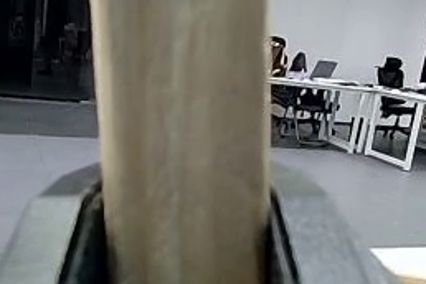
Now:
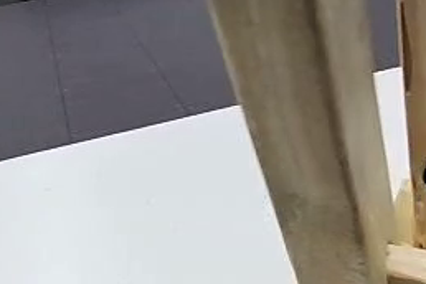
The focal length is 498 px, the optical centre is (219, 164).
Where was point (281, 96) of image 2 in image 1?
moved
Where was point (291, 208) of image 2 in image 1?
moved
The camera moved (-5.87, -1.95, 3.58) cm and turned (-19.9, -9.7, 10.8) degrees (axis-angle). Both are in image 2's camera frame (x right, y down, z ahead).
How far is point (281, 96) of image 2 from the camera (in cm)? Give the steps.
In image 1: it moved, so can't triangulate
Depth by eye ≈ 8.7 cm
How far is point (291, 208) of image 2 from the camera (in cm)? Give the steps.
In image 1: it moved, so can't triangulate
Depth by eye ≈ 10.2 cm
